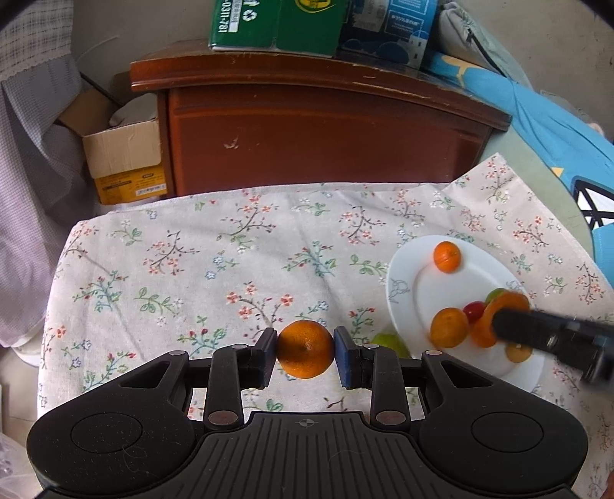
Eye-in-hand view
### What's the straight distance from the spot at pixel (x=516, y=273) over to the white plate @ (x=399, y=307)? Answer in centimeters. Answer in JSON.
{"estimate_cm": 22.5}

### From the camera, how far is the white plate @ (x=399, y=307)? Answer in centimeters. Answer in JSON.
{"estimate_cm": 23.5}

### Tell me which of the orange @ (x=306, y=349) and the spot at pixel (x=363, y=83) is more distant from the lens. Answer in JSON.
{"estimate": "spot at pixel (x=363, y=83)"}

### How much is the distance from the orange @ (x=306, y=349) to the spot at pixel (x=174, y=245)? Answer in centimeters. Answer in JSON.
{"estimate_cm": 18.5}

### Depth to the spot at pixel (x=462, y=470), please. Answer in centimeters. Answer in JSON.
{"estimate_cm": 3.7}

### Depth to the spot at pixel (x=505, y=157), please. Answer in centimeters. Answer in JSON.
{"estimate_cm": 34.9}

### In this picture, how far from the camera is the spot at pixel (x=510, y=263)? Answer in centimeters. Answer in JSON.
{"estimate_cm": 32.4}

